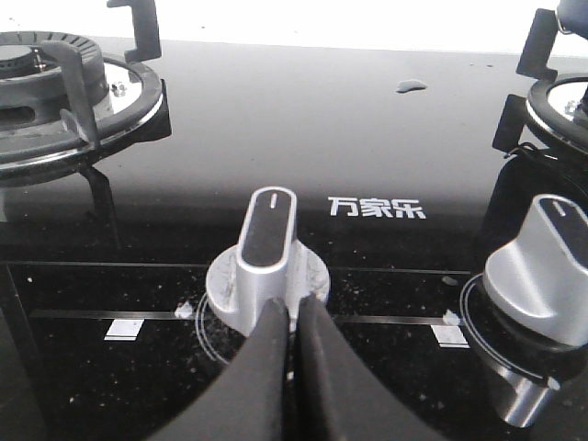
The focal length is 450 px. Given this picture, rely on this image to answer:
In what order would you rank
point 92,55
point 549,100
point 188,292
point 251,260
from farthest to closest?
point 549,100 → point 92,55 → point 188,292 → point 251,260

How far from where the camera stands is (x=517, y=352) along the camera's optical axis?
0.16 meters

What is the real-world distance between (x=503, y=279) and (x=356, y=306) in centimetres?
5.4

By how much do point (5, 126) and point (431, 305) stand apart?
0.829 feet

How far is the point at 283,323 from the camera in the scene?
96mm

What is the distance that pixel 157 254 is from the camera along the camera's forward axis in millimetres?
204

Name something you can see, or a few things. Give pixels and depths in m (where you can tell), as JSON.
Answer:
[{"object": "glossy black glass cooktop", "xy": [277, 138]}, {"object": "silver stove knob", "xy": [267, 258], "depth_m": 0.129}]

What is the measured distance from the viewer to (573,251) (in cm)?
14.4

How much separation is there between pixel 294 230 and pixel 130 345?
74 mm

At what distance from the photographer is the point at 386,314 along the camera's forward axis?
0.582 feet

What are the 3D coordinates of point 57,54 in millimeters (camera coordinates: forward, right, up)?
(258, -134, 83)

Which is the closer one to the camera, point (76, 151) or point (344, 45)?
point (76, 151)

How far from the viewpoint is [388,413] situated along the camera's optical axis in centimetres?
6.7

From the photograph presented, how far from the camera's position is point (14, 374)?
15.2cm

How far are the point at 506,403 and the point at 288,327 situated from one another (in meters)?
0.10

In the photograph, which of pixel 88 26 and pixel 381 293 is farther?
pixel 88 26

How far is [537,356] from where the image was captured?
16.3cm

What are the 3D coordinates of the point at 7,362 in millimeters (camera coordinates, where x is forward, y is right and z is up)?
(156, -98, -55)
